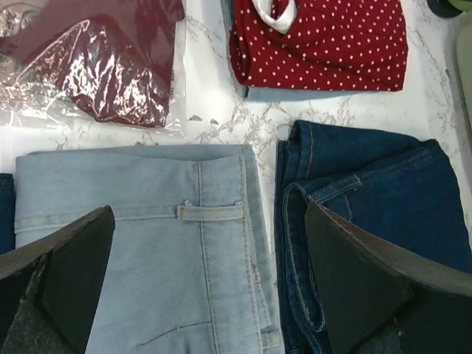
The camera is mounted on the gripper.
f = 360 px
**Which way do you shift the gripper sideways to narrow the gap between it and the dark jeans at (389, 181)?**
Right

**Quick check: if the gripper pushes 19 cm straight ahead, do the fingertips stop short of the dark jeans at (389, 181)? Reply YES or NO.**
NO

**Toward the dark jeans at (389, 181), does the red polka-dot cloth at (345, 43) need to move up or down in the image?**
Down

**Horizontally, is the gripper to the left or right of the red polka-dot cloth at (345, 43) in the frame?**
Left

